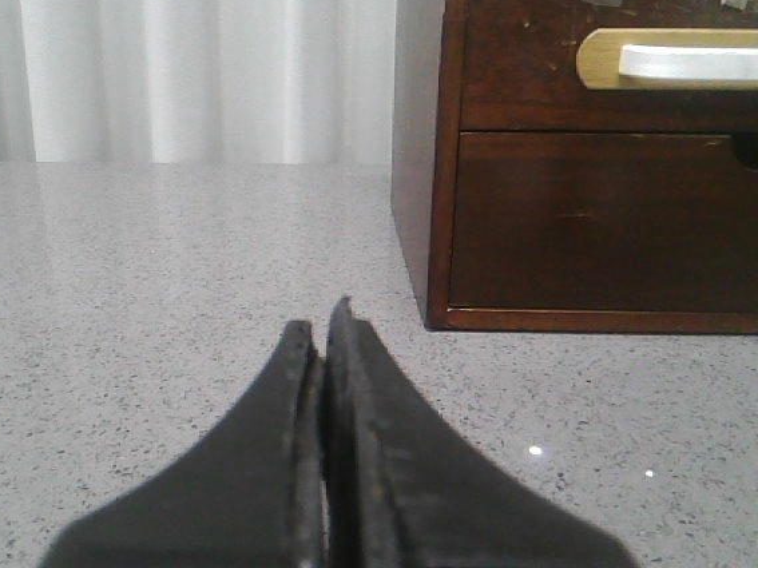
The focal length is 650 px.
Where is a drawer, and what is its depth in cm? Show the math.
Pixel: (575, 221)
Endpoints: (603, 308), (605, 133)
Size in pixels = sqrt((605 - 603)^2 + (308 - 133)^2) = 175 px
Physical size: about 9.8 cm
Distance from the camera = focal length * physical size / size in pixels = 650 * 9.8 / 175 = 36.4 cm
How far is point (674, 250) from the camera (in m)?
0.36
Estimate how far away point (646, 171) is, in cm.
34.3
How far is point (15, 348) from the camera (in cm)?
35.5
